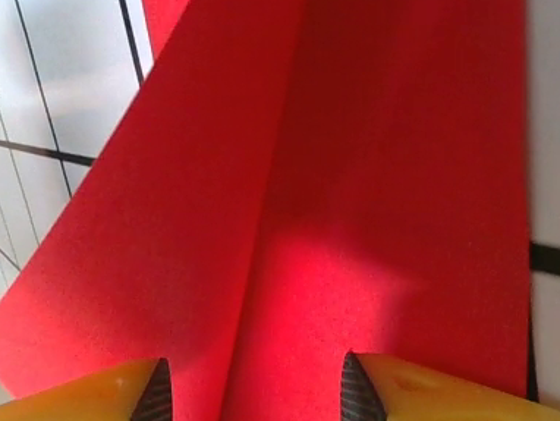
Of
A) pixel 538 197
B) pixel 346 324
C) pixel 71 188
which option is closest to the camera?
pixel 538 197

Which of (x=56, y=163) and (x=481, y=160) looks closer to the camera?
(x=481, y=160)

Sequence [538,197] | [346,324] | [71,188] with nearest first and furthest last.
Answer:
[538,197] < [346,324] < [71,188]

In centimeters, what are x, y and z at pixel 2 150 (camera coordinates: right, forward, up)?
(-16.6, 33.3, 3.6)

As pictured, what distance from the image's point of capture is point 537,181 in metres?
0.069

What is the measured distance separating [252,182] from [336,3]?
3.3cm

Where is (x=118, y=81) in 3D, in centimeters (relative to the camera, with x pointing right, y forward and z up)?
(-4.6, 15.8, 3.6)

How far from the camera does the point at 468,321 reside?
0.082 metres

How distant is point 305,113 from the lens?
92mm

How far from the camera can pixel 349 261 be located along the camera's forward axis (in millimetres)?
95

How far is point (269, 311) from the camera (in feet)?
0.375

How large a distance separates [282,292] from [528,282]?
48 millimetres

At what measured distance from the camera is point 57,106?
213 millimetres

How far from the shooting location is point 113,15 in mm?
147

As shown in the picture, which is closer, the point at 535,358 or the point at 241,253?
the point at 535,358

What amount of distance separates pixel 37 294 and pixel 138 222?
0.029 metres

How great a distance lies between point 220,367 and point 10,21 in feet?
0.611

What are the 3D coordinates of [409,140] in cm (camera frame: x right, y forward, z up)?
(1.7, 7.9, 1.0)

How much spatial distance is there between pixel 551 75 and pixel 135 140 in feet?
0.207

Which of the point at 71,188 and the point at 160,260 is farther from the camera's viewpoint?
the point at 71,188

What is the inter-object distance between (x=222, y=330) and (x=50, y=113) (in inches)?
5.92

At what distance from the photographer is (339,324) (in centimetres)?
10.2

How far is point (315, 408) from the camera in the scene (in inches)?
4.49
